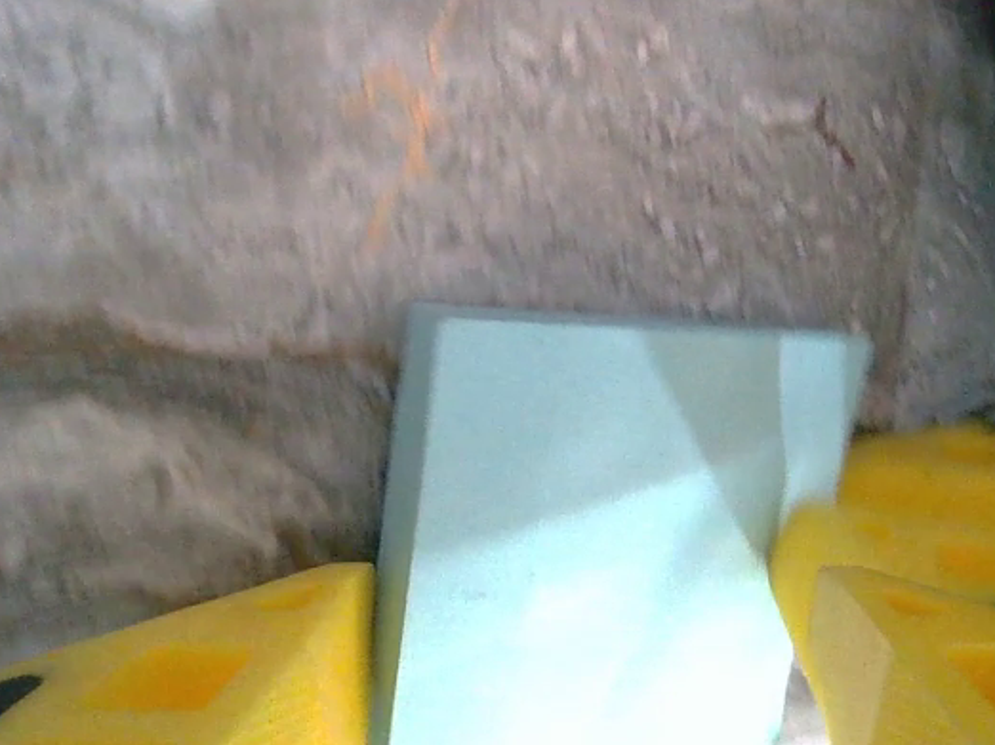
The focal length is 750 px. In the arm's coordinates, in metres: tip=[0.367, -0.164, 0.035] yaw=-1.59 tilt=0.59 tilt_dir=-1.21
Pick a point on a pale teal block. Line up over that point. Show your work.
Pale teal block: pixel (591, 496)
Spot straight below the gripper: (576, 583)
Gap right in the picture ~ 0.003 m
Gap up in the picture ~ 0.011 m
Picture right, in the arm's axes = (cos(yaw), sin(yaw)) = (cos(-1.59), sin(-1.59)) = (-0.019, -1.000)
Picture up, in the arm's axes = (-sin(yaw), cos(yaw)) = (1.000, -0.019)
Move = gap right * picture right + gap up * picture up = 0.003 * (-0.019, -1.000) + 0.011 * (1.000, -0.019) = (0.011, -0.003) m
New position = tip + move = (0.367, -0.164) + (0.011, -0.003) = (0.378, -0.167) m
Distance to move = sqrt(0.011**2 + (-0.003)**2) = 0.011 m
Lined up before moving (within 0.02 m)? 0.011 < 0.02, so yes
